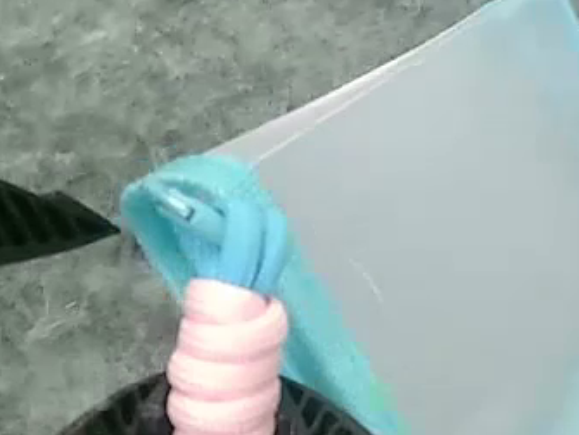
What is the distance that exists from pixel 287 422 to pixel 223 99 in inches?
7.05

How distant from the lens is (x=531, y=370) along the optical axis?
0.270m

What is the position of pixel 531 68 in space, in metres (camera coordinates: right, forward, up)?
(0.093, 0.308, 0.057)

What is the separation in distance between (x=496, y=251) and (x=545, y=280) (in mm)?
20

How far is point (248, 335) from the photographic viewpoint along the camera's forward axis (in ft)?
0.396

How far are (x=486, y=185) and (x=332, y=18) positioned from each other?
3.38 inches

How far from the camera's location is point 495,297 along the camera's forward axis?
0.273 meters

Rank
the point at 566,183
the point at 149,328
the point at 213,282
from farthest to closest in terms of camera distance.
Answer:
the point at 566,183 → the point at 149,328 → the point at 213,282

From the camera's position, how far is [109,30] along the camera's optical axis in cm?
27.9

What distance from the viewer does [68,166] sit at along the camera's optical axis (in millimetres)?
264

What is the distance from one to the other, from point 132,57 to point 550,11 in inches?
6.52

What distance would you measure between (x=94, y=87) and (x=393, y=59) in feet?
0.368

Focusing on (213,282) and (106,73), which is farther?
(106,73)

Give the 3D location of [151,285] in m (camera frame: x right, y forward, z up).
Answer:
(-0.047, 0.260, -0.023)

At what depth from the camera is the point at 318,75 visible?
0.294m

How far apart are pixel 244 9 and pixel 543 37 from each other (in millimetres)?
118

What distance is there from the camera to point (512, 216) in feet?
0.924

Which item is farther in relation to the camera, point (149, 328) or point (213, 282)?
point (149, 328)

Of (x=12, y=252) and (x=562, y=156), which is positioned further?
(x=562, y=156)

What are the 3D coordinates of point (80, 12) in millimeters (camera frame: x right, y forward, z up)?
(-73, 278, 71)

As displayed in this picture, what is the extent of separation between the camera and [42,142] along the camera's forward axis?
26.4cm

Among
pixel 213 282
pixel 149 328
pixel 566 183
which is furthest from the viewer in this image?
pixel 566 183

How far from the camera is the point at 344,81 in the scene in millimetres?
296
